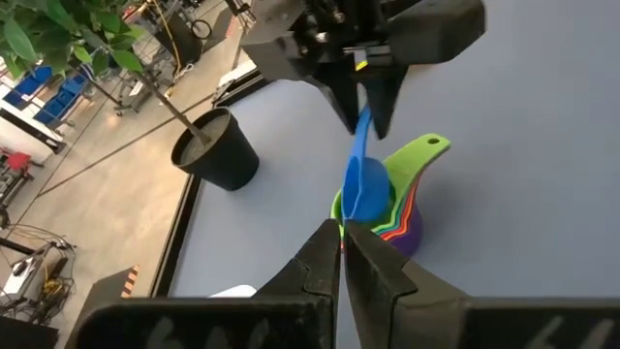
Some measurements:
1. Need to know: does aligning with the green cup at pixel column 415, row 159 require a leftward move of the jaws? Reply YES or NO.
NO
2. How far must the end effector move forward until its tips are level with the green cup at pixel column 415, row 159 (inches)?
7.5
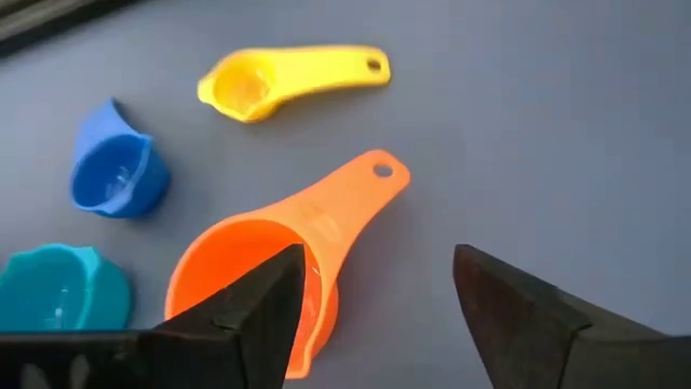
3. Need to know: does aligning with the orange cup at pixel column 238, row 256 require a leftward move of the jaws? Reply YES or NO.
YES
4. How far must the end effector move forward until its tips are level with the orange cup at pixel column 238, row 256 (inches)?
2.0
